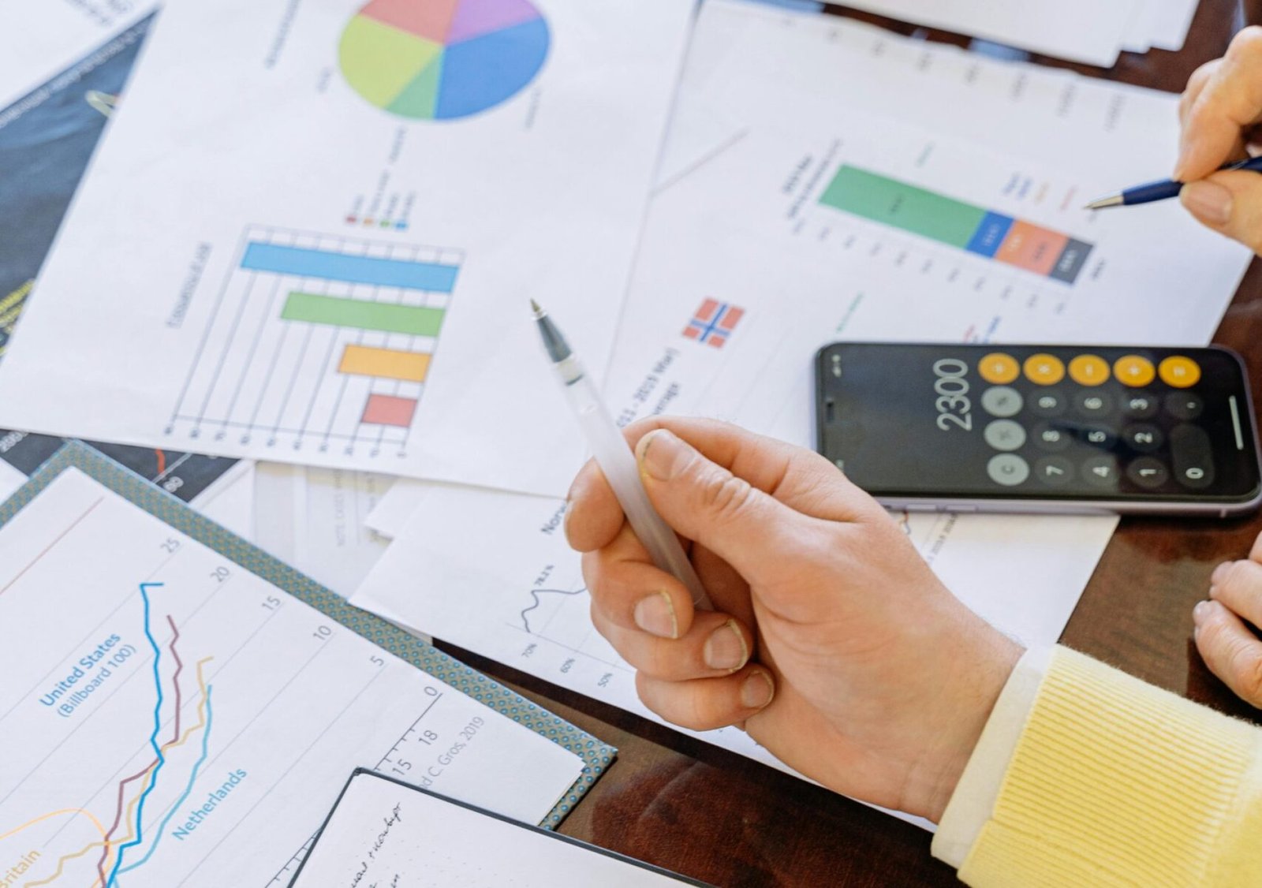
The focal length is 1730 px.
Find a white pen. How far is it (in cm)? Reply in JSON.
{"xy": [618, 463], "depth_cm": 55.0}
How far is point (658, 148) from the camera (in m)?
0.720
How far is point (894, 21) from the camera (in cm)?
76.2
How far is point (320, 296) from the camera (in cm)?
68.4
